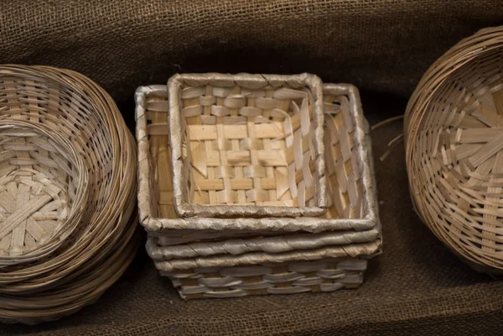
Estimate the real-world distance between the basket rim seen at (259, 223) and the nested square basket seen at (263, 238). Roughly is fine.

~29 mm

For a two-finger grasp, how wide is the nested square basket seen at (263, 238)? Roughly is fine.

It's about 224 mm across.

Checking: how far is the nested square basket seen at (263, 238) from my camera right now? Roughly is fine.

About 954 mm.

